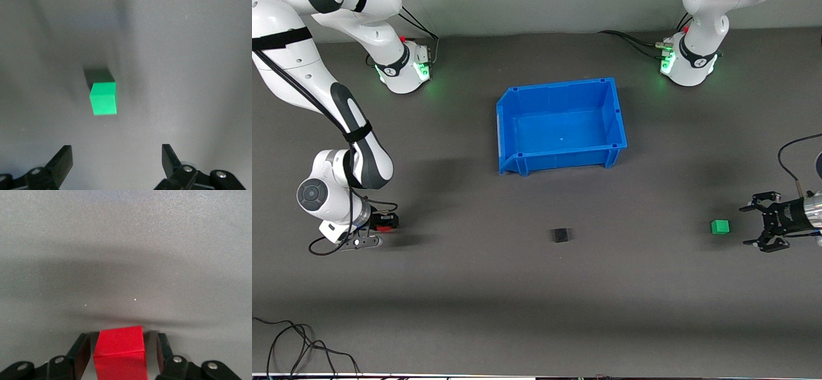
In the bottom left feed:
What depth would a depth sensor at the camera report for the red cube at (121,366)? Around 0.125 m
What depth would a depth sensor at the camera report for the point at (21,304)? Around 0.154 m
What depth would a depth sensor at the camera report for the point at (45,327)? Around 0.159 m
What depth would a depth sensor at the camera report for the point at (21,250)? Around 0.145 m
